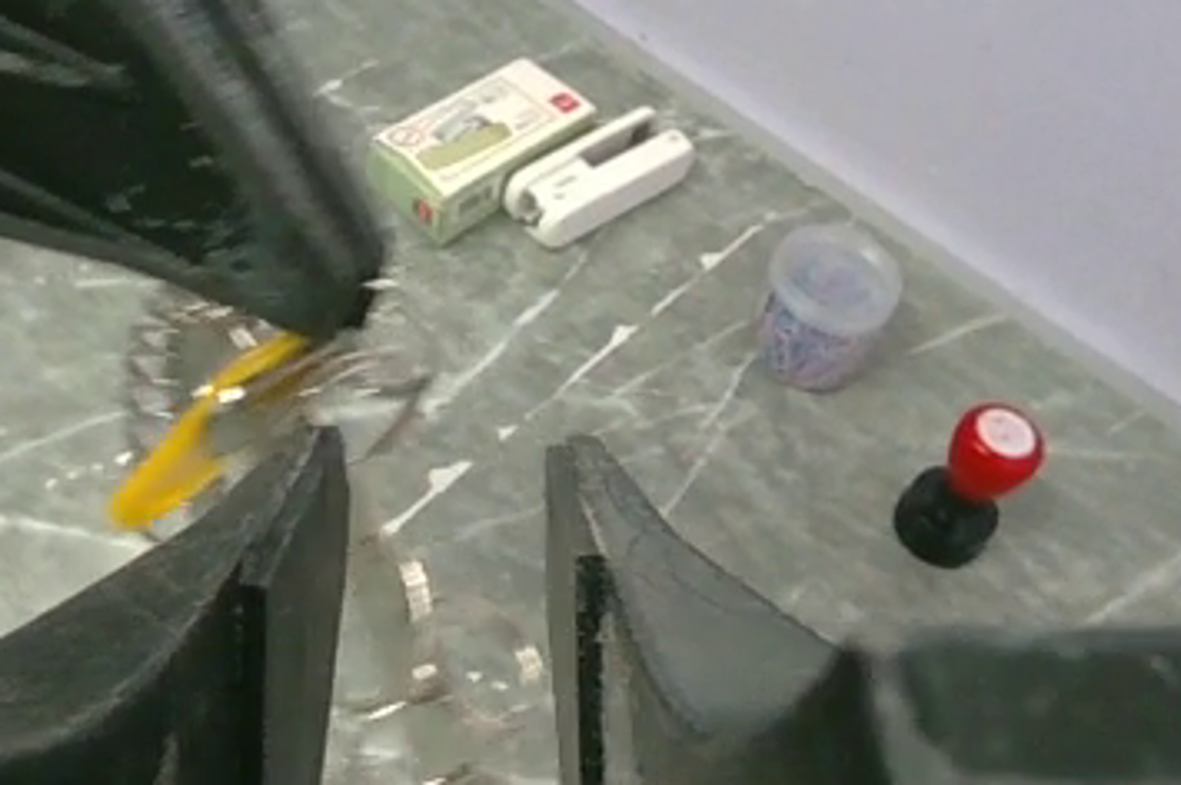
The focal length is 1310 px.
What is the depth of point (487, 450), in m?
0.579
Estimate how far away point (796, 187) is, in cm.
71.9
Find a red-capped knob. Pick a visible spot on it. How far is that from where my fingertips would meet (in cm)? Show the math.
Where the fingertips would meet: pixel (469, 445), depth ~ 14.9 cm
Red-capped knob: pixel (993, 457), depth ~ 52.1 cm
Forward = object depth - fingertip depth = 52.1 - 14.9 = 37.2 cm
Right of the fingertips ~ 20.1 cm
Down from the fingertips ~ 4.7 cm
Straight-line distance = sqrt(forward**2 + right**2 + down**2) = sqrt(37.2**2 + 20.1**2 + 4.7**2) = 42.5 cm
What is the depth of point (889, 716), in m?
0.036
